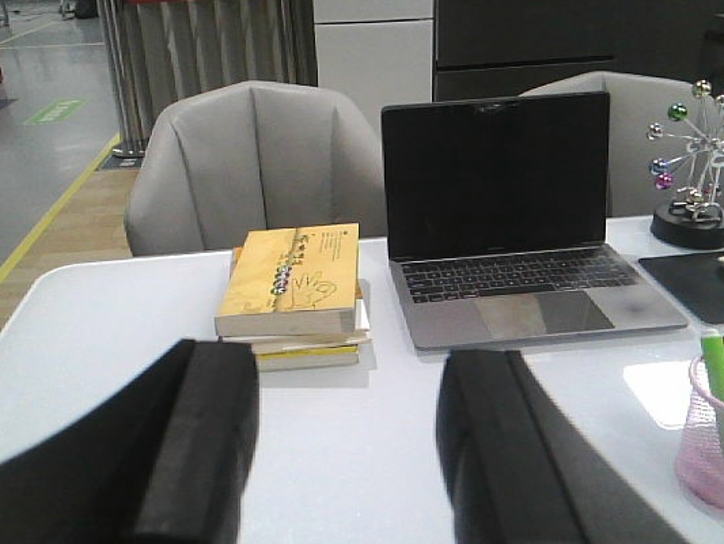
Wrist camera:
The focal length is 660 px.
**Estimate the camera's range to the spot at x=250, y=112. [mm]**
Roughly 1197 mm.

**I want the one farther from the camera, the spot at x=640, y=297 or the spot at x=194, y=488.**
Looks like the spot at x=640, y=297.

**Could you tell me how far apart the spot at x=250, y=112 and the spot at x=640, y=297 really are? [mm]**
739 mm

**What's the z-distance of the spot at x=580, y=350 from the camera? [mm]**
717 mm.

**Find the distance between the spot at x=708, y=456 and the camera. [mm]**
Around 514 mm.

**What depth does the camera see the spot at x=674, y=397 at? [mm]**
646 mm or so.

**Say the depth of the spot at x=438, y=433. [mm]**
Roughly 112 mm.

